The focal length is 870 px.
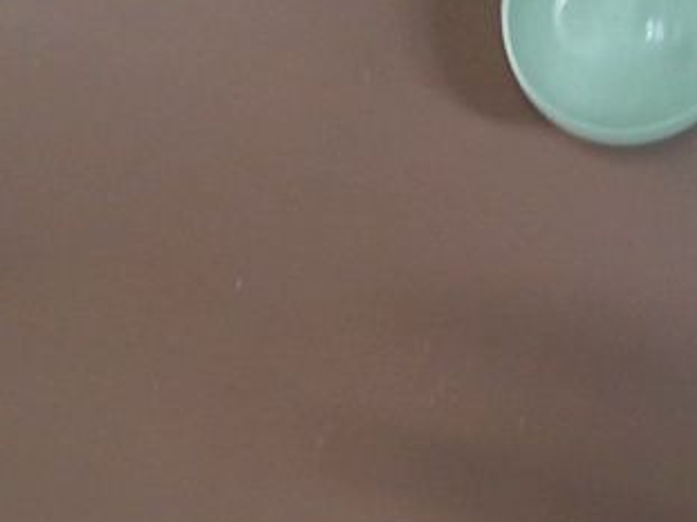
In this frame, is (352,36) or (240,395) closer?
(352,36)

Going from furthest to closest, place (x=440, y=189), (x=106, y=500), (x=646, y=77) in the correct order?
(x=106, y=500) → (x=440, y=189) → (x=646, y=77)

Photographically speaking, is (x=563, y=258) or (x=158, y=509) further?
(x=158, y=509)

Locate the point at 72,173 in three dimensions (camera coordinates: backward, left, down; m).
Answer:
(-0.479, 0.154, -0.049)

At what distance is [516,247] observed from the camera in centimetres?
48.6

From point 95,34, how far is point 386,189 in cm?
17.7

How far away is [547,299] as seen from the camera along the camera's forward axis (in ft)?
1.613

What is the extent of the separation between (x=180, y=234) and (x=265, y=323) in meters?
0.070

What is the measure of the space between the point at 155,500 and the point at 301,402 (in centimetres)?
11.2

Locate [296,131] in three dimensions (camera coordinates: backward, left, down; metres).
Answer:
(-0.473, 0.028, -0.070)

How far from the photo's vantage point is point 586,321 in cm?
49.4

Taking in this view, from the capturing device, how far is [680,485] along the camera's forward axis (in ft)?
1.686

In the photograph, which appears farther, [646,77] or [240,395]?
[240,395]

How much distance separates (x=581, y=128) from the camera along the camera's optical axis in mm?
431

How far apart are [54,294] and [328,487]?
0.198m

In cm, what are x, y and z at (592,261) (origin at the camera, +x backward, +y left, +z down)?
(-48.7, -13.5, 0.0)

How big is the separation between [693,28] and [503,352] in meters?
0.195

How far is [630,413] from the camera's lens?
50.5 centimetres

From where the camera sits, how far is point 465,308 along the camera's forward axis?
49.3cm

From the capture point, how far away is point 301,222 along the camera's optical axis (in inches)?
19.06

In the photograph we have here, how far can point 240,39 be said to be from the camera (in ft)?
1.521

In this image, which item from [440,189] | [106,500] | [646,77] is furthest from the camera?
[106,500]

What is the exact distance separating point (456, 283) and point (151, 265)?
6.79 inches
